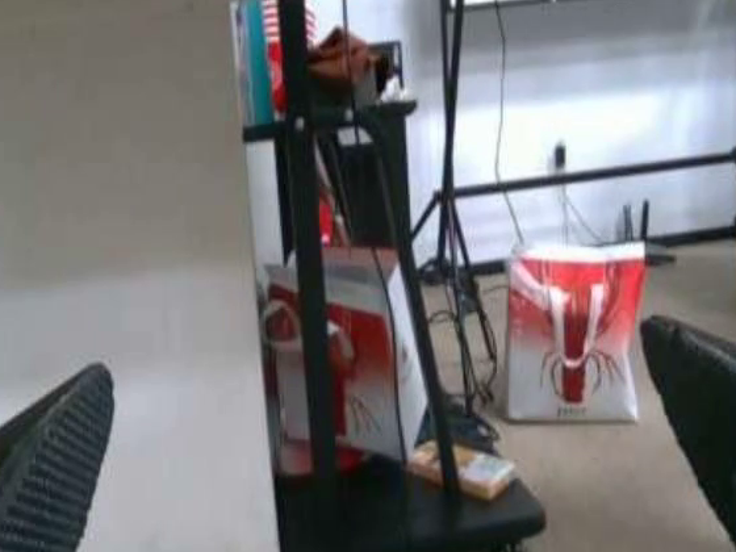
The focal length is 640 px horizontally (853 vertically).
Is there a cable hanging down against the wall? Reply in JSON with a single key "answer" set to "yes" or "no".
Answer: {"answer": "yes"}
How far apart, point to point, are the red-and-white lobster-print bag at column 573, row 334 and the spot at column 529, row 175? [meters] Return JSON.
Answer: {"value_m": 1.77}
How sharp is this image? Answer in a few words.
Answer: Somewhat blurry and soft.
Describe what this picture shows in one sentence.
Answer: Two dark gripper fingers frame a view of a room with a black shelf unit, red-and-white printed bags on the shelf and on the floor, and black stands and cables by a white wall.
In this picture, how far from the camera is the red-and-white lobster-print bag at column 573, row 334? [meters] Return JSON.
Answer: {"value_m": 1.45}
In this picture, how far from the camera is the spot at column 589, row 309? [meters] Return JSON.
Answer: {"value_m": 1.45}
